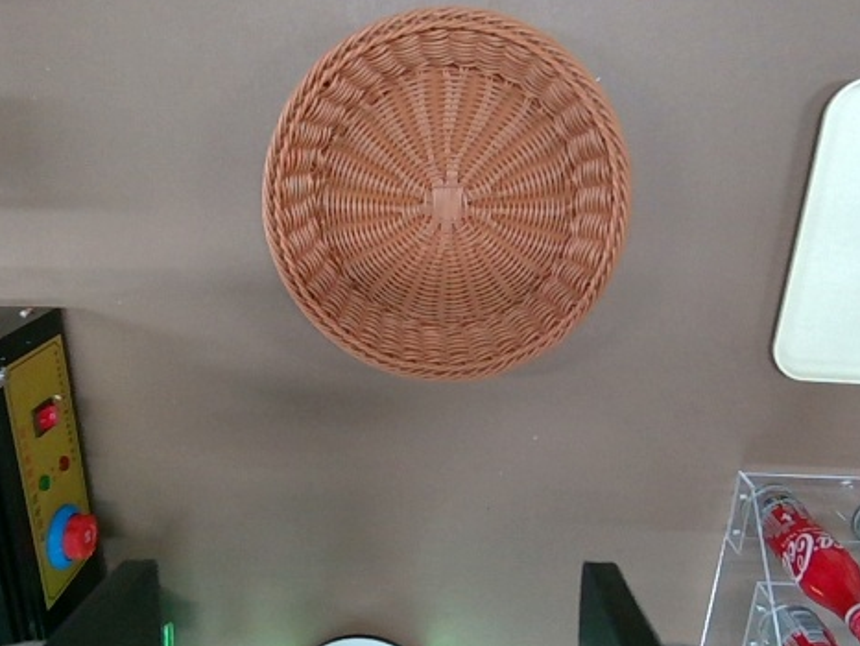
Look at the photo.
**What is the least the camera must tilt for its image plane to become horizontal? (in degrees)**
Approx. 17°

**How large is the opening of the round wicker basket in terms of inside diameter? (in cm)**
Approx. 27 cm

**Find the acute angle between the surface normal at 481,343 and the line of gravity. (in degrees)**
Approx. 51°

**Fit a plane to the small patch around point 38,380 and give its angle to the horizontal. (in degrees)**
Approx. 89°

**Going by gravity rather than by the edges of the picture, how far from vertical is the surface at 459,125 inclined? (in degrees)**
Approx. 89°

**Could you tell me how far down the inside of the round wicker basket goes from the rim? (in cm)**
Approx. 4 cm

